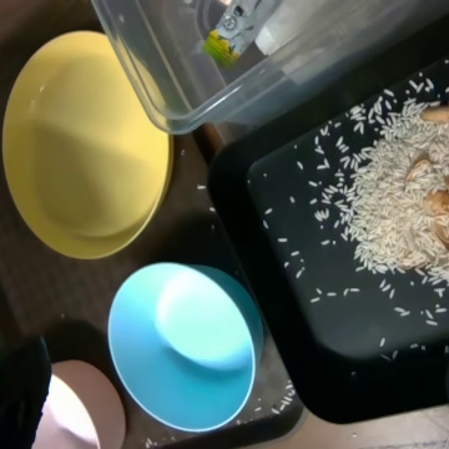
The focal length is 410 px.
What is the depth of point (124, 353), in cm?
30.8
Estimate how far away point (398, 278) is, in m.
0.255
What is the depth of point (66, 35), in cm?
32.0
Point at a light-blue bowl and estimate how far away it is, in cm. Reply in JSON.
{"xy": [185, 318], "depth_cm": 32.6}
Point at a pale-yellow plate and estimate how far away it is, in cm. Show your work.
Pixel: (87, 151)
Edge pixels: (25, 65), (134, 237)
Size in pixels = sqrt((134 - 25)^2 + (237 - 65)^2) = 204 px
True size ≈ 17.8 cm
Depth = focal length * true size / size in pixels = 410 * 17.8 / 204 = 35.8 cm
